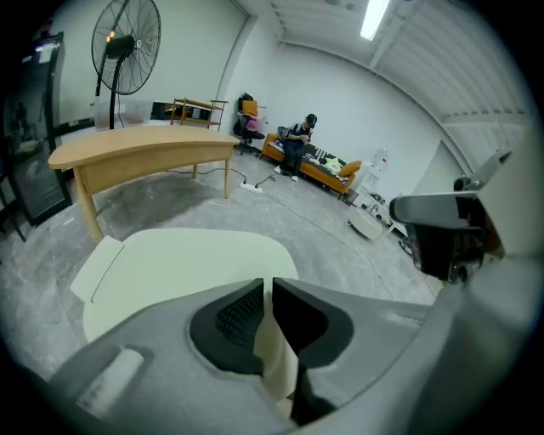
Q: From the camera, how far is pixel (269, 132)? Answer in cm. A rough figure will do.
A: 250
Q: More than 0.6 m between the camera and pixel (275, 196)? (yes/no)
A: Yes.
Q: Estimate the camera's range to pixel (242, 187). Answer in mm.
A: 1218
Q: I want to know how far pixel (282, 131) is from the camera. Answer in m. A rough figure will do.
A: 2.27
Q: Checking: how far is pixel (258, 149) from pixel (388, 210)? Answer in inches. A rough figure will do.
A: 109
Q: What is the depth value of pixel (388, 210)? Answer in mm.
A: 1098
